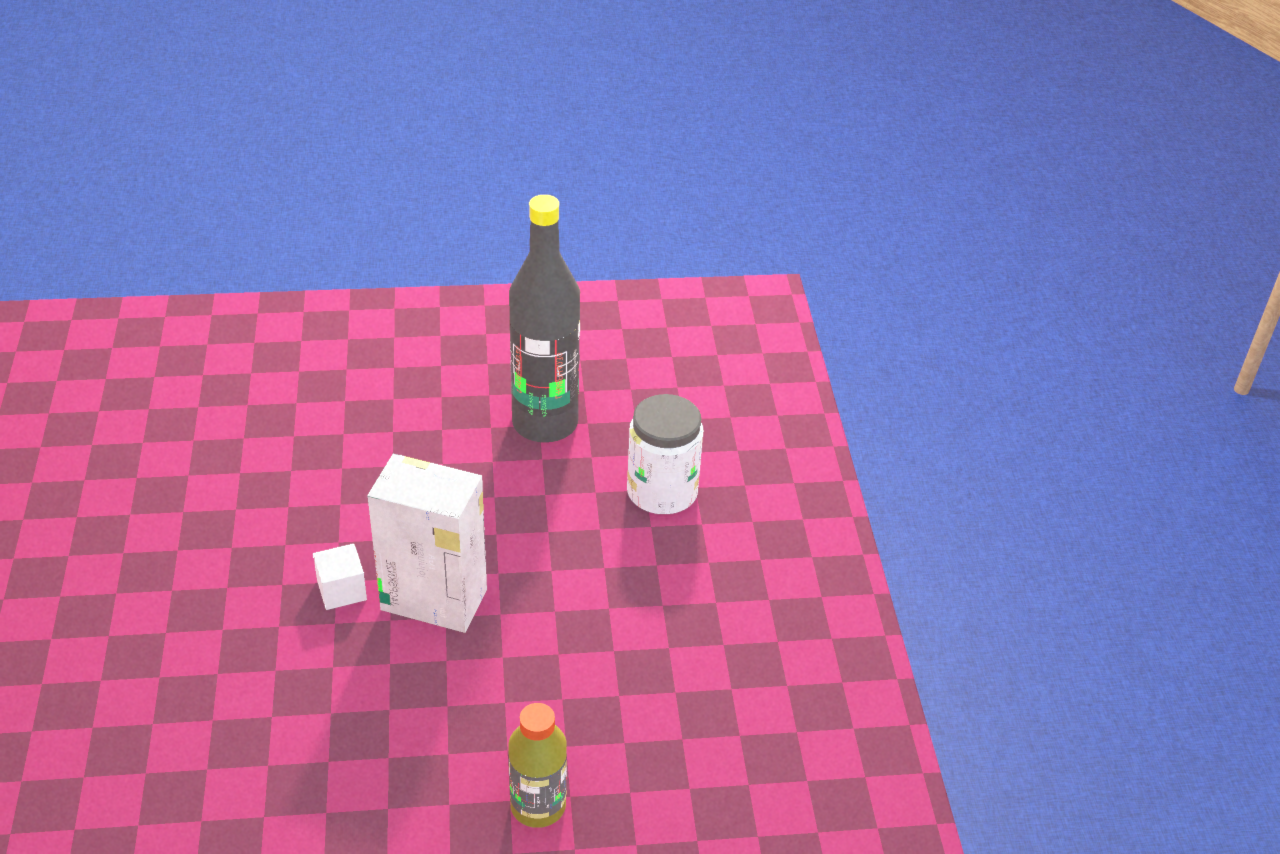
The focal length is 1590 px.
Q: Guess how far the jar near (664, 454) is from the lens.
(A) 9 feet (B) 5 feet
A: (B)
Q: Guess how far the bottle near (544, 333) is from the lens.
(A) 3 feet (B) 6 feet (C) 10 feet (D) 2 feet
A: (B)
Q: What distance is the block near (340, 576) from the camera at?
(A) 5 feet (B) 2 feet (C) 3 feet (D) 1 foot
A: (A)
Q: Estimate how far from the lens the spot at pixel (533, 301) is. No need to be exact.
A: 5 feet
